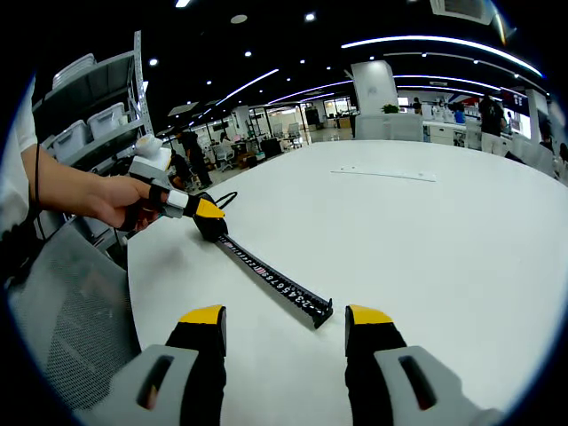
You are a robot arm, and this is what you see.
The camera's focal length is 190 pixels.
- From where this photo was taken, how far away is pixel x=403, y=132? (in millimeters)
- ~815 millimeters
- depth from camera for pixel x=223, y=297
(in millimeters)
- ~204 millimeters
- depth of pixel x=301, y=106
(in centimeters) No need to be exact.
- ~507 centimeters
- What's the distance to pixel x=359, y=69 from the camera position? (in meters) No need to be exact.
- ~3.72 meters
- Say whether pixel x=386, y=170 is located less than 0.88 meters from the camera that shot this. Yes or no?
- yes
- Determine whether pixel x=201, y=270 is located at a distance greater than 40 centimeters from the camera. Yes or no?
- no
